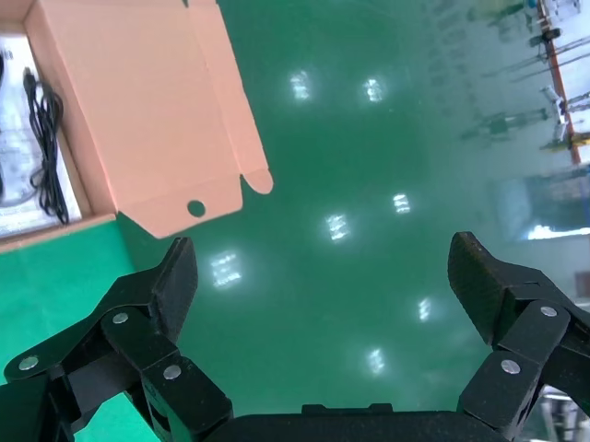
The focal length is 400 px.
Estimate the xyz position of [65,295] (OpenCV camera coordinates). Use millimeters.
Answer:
(-247, 80, 431)

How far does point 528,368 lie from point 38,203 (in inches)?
18.68

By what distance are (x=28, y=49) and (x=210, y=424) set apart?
0.519 m

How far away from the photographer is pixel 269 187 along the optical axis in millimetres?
593

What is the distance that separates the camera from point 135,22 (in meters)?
0.482

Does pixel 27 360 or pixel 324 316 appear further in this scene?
pixel 324 316

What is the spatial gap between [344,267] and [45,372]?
655mm

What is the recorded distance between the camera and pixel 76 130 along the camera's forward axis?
0.437 metres

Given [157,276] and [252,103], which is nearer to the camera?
[157,276]

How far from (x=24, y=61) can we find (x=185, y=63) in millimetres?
178

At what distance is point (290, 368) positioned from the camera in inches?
23.39

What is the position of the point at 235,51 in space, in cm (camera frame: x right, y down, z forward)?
(-8.8, -25.2, 59.6)

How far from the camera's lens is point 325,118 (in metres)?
0.745

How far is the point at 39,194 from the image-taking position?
1.402ft

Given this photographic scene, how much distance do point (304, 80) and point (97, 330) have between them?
0.680 m

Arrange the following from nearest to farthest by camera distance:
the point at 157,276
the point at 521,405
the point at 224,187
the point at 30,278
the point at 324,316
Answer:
the point at 521,405, the point at 157,276, the point at 30,278, the point at 224,187, the point at 324,316

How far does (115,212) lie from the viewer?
43.5cm

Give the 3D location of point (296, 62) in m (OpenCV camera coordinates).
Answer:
(0.002, -0.279, 0.707)

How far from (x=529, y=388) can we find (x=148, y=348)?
78mm

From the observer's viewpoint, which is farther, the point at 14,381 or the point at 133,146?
the point at 133,146

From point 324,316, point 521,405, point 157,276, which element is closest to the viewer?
point 521,405

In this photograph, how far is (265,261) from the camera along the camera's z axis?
58.7cm

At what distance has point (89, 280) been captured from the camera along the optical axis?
45.3 cm
